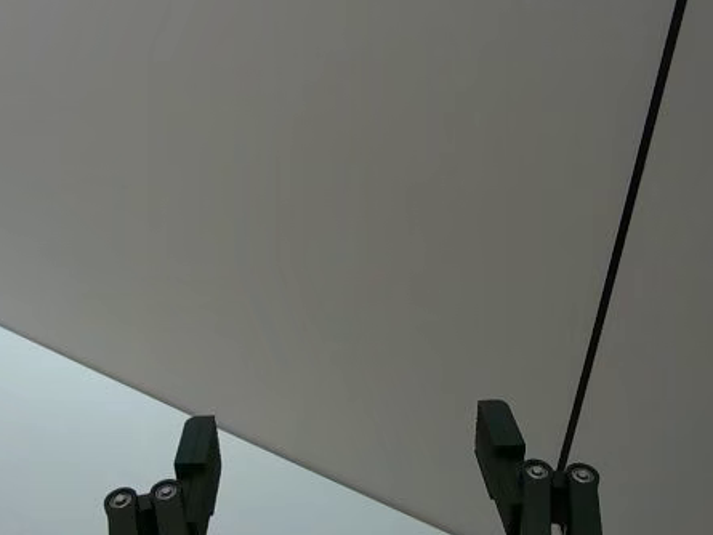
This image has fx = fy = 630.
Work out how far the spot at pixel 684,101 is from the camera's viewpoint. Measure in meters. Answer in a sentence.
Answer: Relative to the camera, the spot at pixel 684,101 sits at a depth of 0.278 m.
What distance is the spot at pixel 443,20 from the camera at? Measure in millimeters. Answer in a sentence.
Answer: From where the picture was taken, the spot at pixel 443,20 is about 316 mm away.
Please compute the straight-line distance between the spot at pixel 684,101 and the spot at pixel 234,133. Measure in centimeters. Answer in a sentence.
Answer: The estimated distance from the spot at pixel 234,133 to the spot at pixel 684,101 is 25.3 cm.
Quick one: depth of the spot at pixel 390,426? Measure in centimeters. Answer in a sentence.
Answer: Along the camera's viewing axis, the spot at pixel 390,426 is 40.8 cm out.
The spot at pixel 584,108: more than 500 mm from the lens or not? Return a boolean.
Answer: False
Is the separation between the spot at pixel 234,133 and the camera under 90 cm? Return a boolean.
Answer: True
